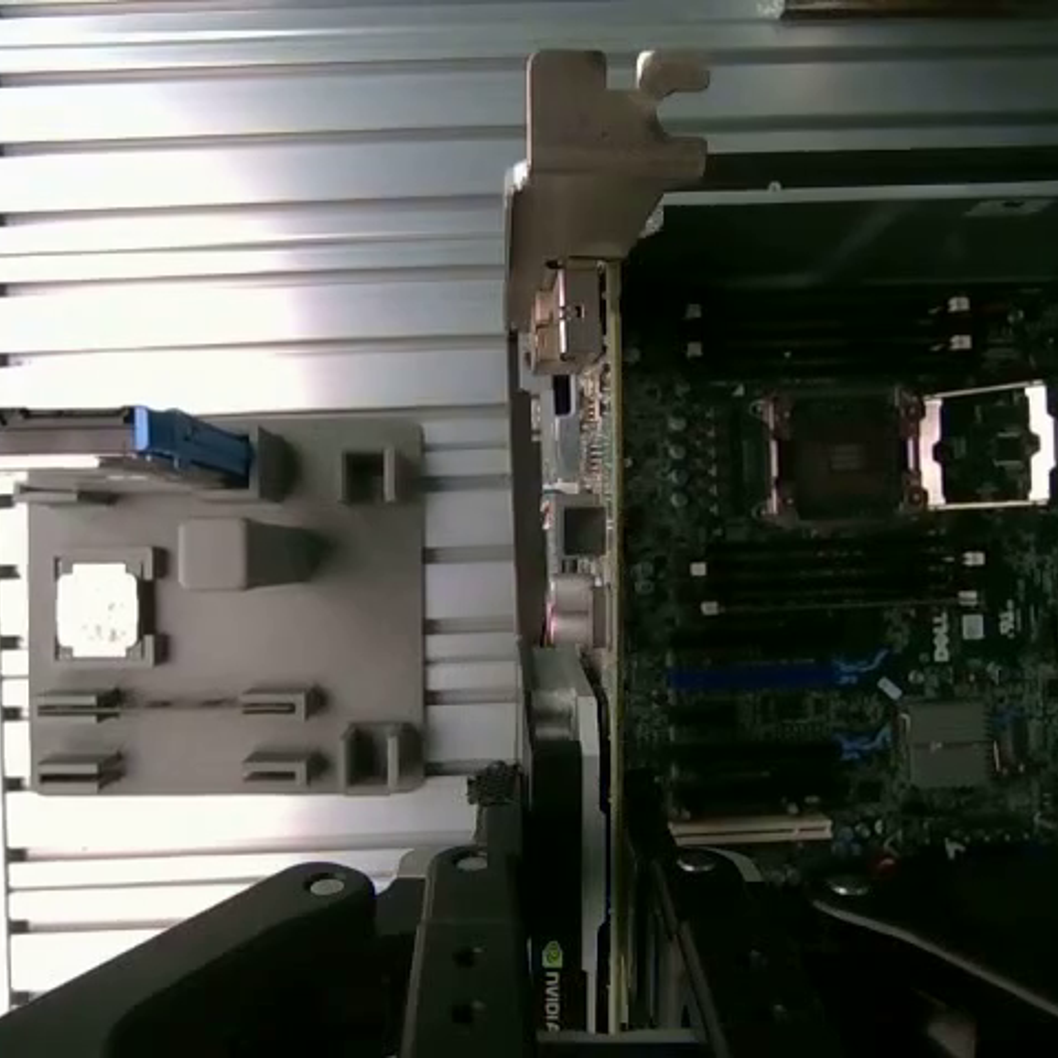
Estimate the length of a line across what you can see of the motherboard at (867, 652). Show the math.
Actual size ≈ 30.5 cm
Endpoints: (856, 294), (874, 855)
Size in pixels = √((874 - 856)² + (855 - 294)²) = 561 px
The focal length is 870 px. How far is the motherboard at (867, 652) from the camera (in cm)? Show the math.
Depth = focal length × actual size / size in pixels = 870 × 30.5 / 561 = 47.3 cm
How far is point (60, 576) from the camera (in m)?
0.47
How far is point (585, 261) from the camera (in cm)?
14.1
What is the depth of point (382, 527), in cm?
48.3
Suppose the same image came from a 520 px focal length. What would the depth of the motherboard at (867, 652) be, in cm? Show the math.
Depth = focal length × actual size / size in pixels = 520 × 30.5 / 561 = 28.3 cm
